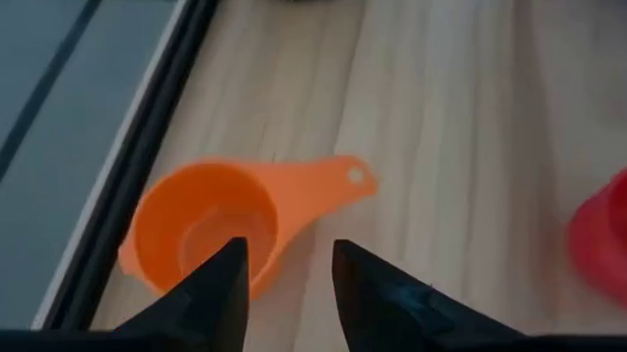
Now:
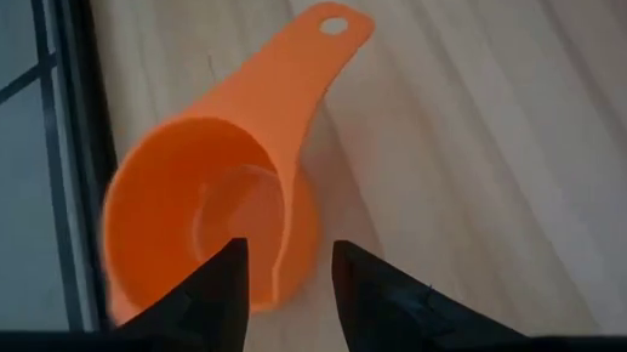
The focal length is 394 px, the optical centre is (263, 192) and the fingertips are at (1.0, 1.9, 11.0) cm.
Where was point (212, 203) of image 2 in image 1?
[212, 221]
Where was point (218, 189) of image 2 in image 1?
[221, 216]
